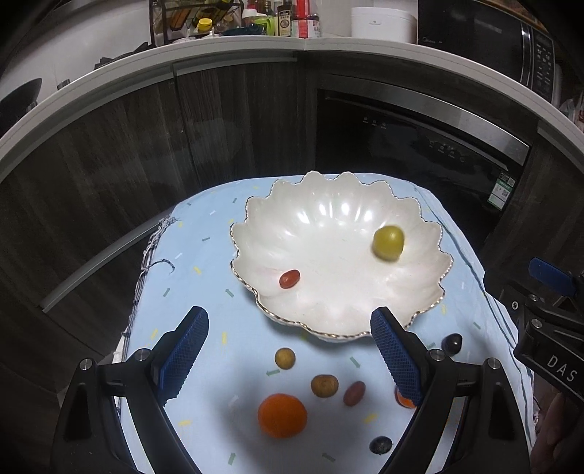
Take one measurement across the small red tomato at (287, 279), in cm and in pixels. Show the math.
Physical size ≈ 2.9 cm
Opposite edges: (279, 284), (299, 274)
Apparent size = sqrt((299 - 279)^2 + (284 - 274)^2) = 22 px
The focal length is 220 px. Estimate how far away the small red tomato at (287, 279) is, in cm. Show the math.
Distance from the camera = focal length * physical size / apparent size = 220 * 2.9 / 22 = 29.0 cm
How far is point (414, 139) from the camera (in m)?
0.43
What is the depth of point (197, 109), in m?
0.41
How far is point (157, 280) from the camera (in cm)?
29.7
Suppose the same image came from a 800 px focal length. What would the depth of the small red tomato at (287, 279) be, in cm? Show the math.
Distance from the camera = focal length * physical size / apparent size = 800 * 2.9 / 22 = 105.5 cm
